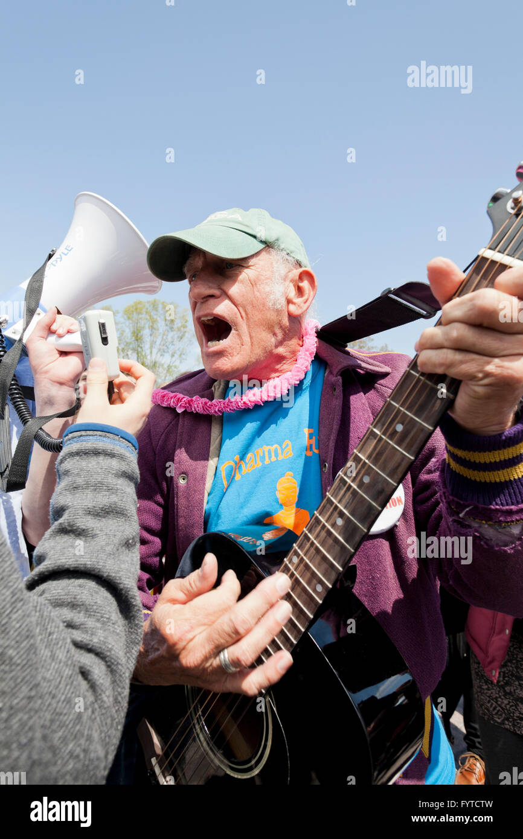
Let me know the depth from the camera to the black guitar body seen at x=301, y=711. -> I'd say 23.0 inches.
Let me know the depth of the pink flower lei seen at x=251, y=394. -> I'd say 34.3 inches.
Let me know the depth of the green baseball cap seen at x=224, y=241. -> I'd say 33.5 inches.
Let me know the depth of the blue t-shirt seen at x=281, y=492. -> I'd say 31.1 inches.
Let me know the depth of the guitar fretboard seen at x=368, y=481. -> I'd say 22.8 inches.
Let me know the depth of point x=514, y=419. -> I'd say 20.8 inches.
